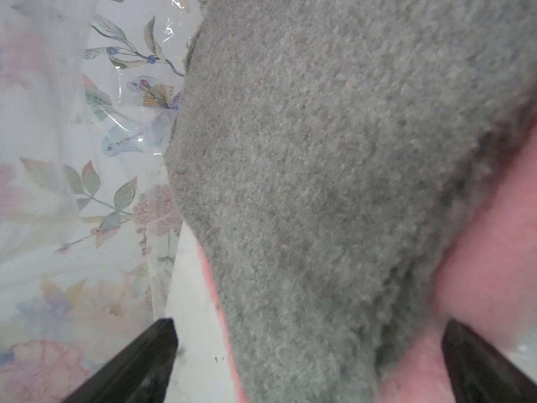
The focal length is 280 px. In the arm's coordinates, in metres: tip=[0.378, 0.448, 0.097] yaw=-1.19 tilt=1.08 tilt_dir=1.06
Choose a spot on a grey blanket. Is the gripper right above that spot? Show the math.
Grey blanket: pixel (373, 64)
Spot straight below the gripper: (337, 332)
Offset right in the picture ≈ 0.025 m
Offset up in the picture ≈ 0.093 m
Picture right, in the arm's axes = (cos(yaw), sin(yaw)) = (cos(-1.19), sin(-1.19)) = (0.372, -0.928)
Picture up, in the arm's axes = (-sin(yaw), cos(yaw)) = (0.928, 0.372)
Move = offset right × picture right + offset up × picture up = 0.025 × (0.372, -0.928) + 0.093 × (0.928, 0.372) = (0.096, 0.011) m
New position = tip + move = (0.378, 0.448) + (0.096, 0.011) = (0.474, 0.459) m
Distance to move = √(0.096² + 0.011²) = 0.097 m
Lined up (within 0.02 m)? 0.097 ≥ 0.02, so no
